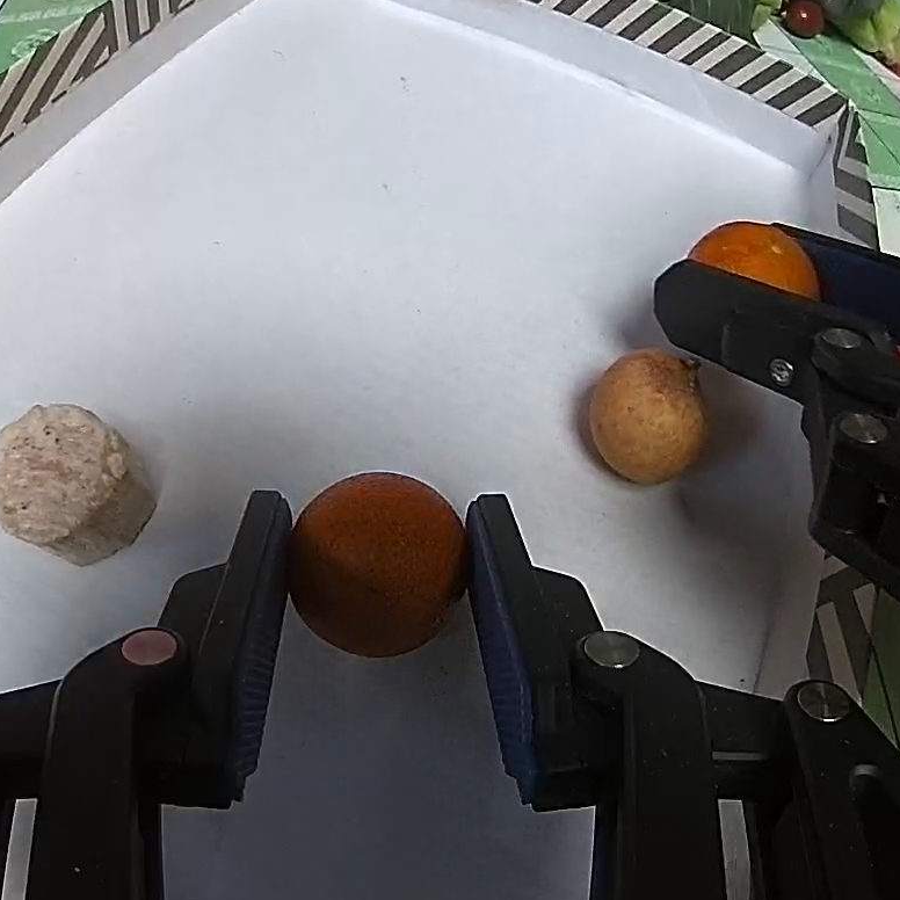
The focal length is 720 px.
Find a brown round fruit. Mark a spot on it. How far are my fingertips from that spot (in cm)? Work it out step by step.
Where the fingertips would meet: pixel (374, 532), depth ≈ 13.1 cm
Brown round fruit: pixel (380, 550), depth ≈ 10.5 cm
Ahead = object depth - fingertip depth = 10.5 - 13.1 = -2.6 cm
Right of the fingertips ≈ 0.1 cm
Down from the fingertips ≈ -0.4 cm
Distance = √(ahead² + right² + down²) = √((-2.6)² + 0.1² + (-0.4)²) = 2.6 cm
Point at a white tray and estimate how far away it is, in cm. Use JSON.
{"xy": [348, 194], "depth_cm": 19.2}
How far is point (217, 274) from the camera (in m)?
0.17
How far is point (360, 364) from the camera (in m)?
0.16
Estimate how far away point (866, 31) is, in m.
0.31
